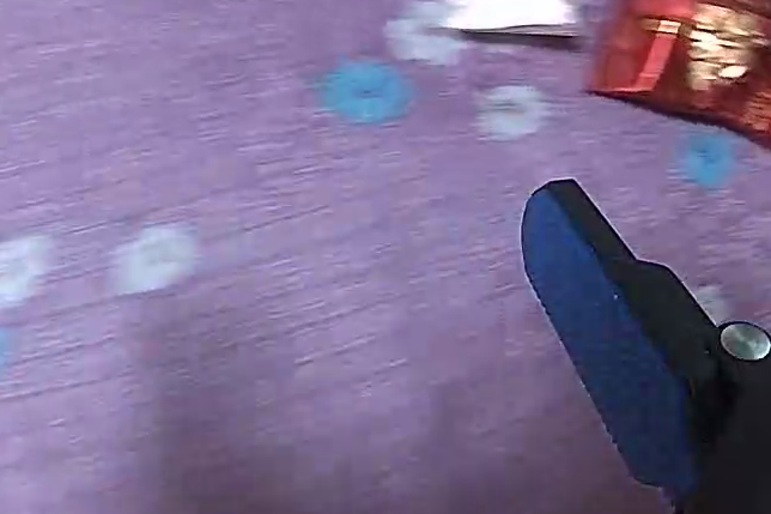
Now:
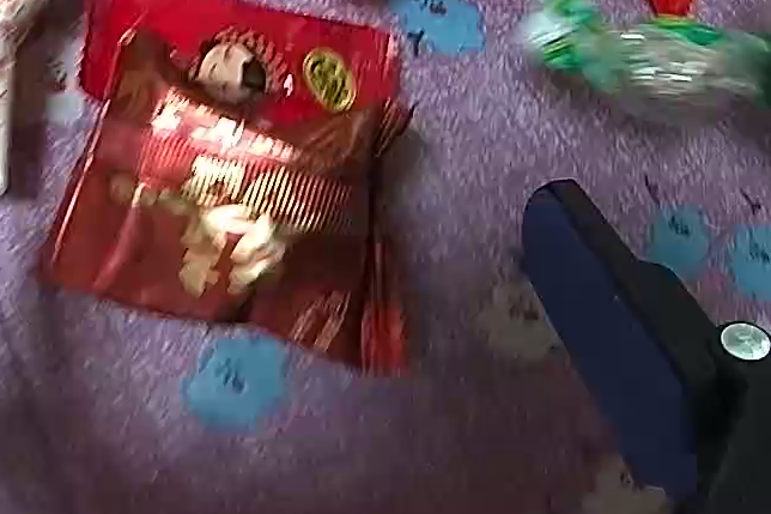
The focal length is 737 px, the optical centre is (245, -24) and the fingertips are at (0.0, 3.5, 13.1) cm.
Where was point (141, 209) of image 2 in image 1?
[674, 34]
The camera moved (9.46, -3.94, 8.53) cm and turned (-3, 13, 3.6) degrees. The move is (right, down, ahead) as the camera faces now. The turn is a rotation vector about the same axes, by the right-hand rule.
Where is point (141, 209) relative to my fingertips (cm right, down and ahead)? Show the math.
In image 1: (674, 34)
Lens distortion: too large to triangulate
Estimated depth ≈ 12.0 cm
Right of the camera ≈ -1.8 cm
Down from the camera ≈ 3.9 cm
From the fingertips = (right, down, depth) - fingertips = (-1.8, 3.9, 12.0) - (0.0, 3.5, 13.1) = (-1.8, 0.4, -1.1) cm
Between the fingers? yes
